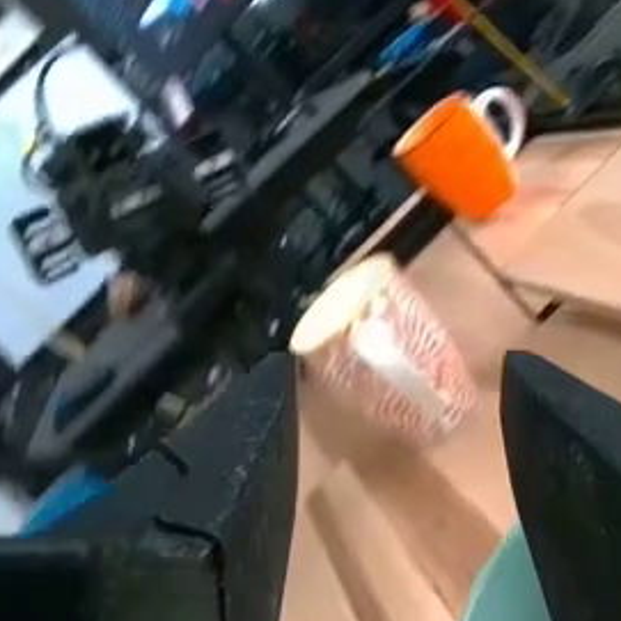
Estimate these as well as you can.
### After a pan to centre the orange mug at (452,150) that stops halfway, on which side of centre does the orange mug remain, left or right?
right

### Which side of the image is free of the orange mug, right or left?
left

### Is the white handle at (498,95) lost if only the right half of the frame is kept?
no

